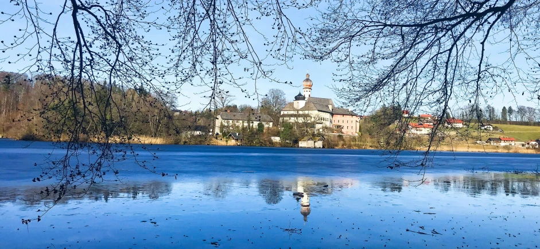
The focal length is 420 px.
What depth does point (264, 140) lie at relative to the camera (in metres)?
77.8

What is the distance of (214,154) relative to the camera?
46.5m

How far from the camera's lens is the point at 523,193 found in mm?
16578

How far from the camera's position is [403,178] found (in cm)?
2208

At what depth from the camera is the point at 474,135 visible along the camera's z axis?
260 inches

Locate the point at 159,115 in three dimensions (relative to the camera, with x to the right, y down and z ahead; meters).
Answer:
(-1.33, -0.11, 5.13)

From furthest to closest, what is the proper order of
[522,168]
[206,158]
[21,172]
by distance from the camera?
[206,158] → [522,168] → [21,172]

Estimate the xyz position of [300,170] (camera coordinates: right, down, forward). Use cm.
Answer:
(186, 282, 2588)

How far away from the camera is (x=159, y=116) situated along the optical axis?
5145 millimetres

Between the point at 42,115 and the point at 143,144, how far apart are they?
4.17 ft

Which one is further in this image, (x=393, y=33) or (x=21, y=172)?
(x=21, y=172)

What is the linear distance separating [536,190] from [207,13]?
17942mm

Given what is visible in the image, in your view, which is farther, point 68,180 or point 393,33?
point 393,33

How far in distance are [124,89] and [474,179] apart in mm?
21672

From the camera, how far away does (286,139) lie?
7862 centimetres

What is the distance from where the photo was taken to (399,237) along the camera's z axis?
29.5 feet

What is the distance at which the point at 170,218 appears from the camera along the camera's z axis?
10312mm

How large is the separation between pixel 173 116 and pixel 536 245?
309 inches

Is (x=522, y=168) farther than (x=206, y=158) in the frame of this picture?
No

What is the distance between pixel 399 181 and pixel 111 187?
12.9m

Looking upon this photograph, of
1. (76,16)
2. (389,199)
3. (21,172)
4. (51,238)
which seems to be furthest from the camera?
(21,172)

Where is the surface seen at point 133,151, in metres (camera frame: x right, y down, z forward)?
(-1.64, 0.32, 5.08)

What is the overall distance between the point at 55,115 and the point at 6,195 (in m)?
9.92
